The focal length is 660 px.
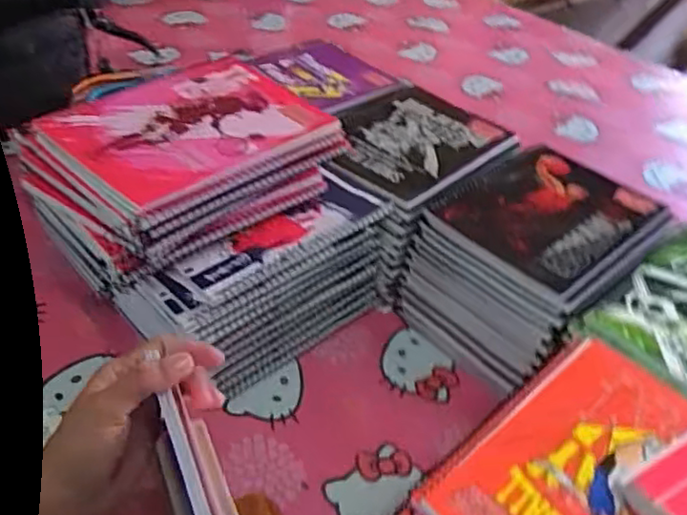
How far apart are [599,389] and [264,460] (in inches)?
10.15

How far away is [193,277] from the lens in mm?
510

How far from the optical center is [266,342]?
22.06 inches

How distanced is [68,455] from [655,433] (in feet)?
1.19

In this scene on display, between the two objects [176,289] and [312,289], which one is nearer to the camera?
[176,289]

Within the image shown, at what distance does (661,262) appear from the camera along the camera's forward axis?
572 millimetres

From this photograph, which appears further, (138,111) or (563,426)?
(138,111)

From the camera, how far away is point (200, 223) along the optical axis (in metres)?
0.49

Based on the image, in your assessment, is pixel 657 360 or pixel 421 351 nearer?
pixel 657 360

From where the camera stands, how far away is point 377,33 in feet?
3.86

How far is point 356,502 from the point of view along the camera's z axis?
502 millimetres

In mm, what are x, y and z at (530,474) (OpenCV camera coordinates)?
(113, 132, 401)

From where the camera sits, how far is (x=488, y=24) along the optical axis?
1301mm

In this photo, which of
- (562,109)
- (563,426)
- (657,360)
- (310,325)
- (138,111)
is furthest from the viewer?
(562,109)

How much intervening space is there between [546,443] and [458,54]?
2.925 feet

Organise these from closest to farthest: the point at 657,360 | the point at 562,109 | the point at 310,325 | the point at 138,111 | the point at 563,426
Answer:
1. the point at 563,426
2. the point at 657,360
3. the point at 138,111
4. the point at 310,325
5. the point at 562,109

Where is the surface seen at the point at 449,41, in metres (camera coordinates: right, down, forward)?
(0.189, -0.383, 1.172)

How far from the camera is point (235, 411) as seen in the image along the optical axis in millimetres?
553

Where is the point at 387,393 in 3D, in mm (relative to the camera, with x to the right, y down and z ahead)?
(39, 120, 583)

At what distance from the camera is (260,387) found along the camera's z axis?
0.57 meters

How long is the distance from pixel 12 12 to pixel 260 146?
1.543ft

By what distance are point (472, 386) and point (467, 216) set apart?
15.3cm

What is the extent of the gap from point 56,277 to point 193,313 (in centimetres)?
22.8
